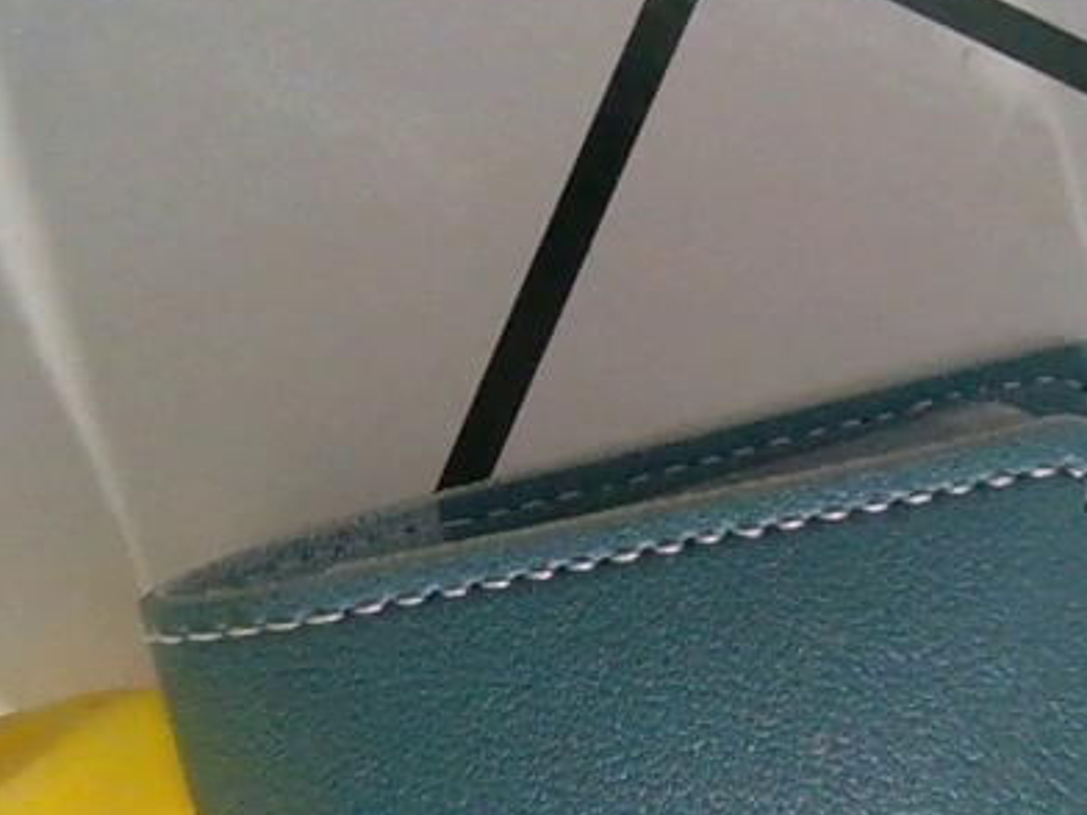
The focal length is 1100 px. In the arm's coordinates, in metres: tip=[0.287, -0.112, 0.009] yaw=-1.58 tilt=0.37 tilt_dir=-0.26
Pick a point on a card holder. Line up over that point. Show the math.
Card holder: at (686, 752)
Spot straight below the gripper: (721, 740)
Offset right in the image ≈ -0.004 m
Offset up in the image ≈ 0.006 m
Image right, in the arm's axes = (cos(yaw), sin(yaw)) = (cos(-1.58), sin(-1.58)) = (-0.009, -1.000)
Image up, in the arm's axes = (-sin(yaw), cos(yaw)) = (1.000, -0.009)
Move = offset right * image right + offset up * image up = -0.004 * (-0.009, -1.000) + 0.006 * (1.000, -0.009) = (0.006, 0.004) m
Target = tip + move = (0.287, -0.112) + (0.006, 0.004) = (0.293, -0.108) m
Length of the move = sqrt(0.006^2 + 0.004^2) = 0.007 m
Already lined up (within 0.02 m)? 0.007 < 0.02, so yes
